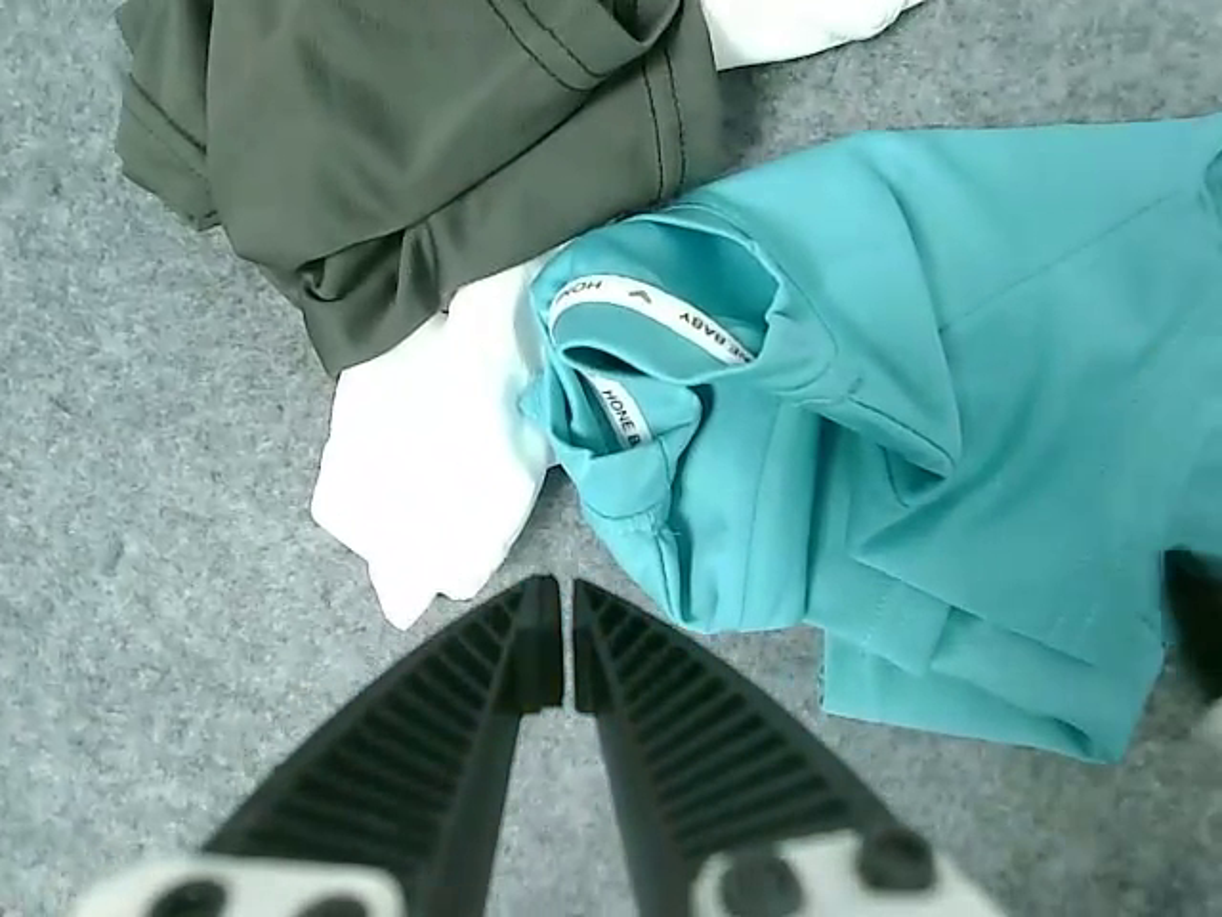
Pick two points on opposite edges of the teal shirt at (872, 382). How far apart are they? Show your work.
Physical span ≈ 16.0 cm
Opposite edges: (872, 134), (872, 719)
Apparent span = 719 − 134 = 585 px
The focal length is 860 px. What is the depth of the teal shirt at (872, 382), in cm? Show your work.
Depth = focal length × physical span ÷ apparent span = 860 × 16.0 ÷ 585 = 23.5 cm
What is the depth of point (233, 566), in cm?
27.4
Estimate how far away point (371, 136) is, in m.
0.208
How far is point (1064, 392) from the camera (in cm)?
23.7
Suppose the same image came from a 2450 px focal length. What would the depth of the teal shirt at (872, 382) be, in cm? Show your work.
Depth = focal length × physical span ÷ apparent span = 2450 × 16.0 ÷ 585 = 67.0 cm
